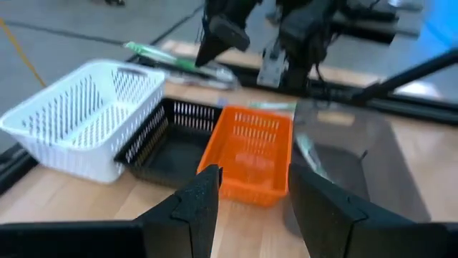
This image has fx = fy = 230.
With respect to the black basket @ (x=161, y=153), is the orange basket @ (x=248, y=147) on the right or the left as seen in the photo? Return JSON.
=> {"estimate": "right"}
would the gripper's fingertips end up short of the orange basket @ (x=248, y=147) after going 0.6 metres forward? Return JSON.
=> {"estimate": false}
